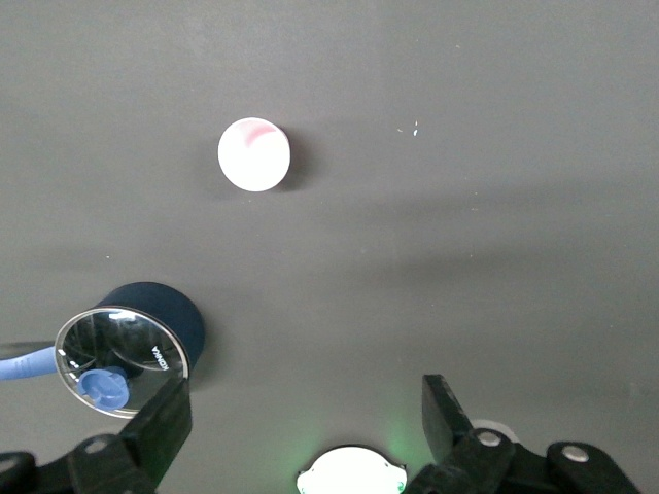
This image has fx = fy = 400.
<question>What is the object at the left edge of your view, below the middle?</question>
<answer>It is a small dark blue pot with a clear lid and a light blue handle.</answer>
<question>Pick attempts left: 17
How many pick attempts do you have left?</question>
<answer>17 pick attempts</answer>
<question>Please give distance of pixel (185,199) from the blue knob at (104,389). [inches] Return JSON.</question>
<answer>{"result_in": 9.8}</answer>
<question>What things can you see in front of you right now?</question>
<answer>I can see a lidded pot with a handle, two white round objects, and my black gripper fingers on a grey surface.</answer>
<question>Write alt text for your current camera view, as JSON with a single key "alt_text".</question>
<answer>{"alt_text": "A robot gripper's view of a grey surface with a small lidded pot and round white objects."}</answer>
